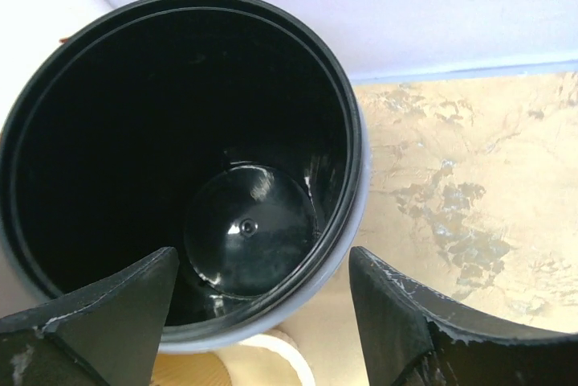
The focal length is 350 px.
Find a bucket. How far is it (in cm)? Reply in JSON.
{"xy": [183, 144], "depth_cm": 39.2}
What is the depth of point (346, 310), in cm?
45.9
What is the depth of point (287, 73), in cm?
27.7
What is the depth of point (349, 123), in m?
0.214
